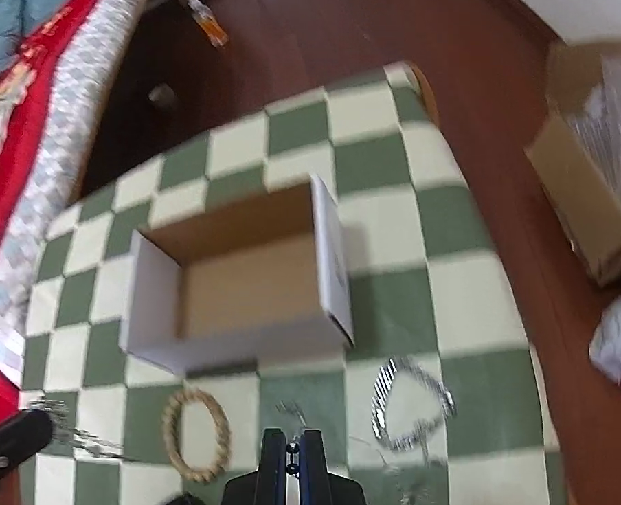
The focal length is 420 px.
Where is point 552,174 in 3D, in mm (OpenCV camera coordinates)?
(460, -169, 711)

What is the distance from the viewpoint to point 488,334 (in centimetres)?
30.5

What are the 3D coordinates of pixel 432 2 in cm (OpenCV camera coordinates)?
(44.1, -93.2, 130.9)

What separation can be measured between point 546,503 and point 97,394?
17.35 inches

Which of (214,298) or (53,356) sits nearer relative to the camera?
(214,298)

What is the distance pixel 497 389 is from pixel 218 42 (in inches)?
66.93

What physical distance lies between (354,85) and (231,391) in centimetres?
37.7

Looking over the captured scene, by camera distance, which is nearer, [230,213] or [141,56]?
[230,213]

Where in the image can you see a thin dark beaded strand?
(292, 459)

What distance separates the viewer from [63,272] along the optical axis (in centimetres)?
51.9

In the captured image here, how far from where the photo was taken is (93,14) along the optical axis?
1.078 metres

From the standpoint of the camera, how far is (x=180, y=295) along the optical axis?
1.374 feet

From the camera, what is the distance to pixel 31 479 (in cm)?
37.6

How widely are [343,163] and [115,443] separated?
37.0cm

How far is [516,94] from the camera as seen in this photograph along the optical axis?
39.08 inches

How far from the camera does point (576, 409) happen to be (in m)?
0.606

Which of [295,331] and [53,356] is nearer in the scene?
[295,331]

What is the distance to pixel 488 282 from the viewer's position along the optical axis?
0.325 meters
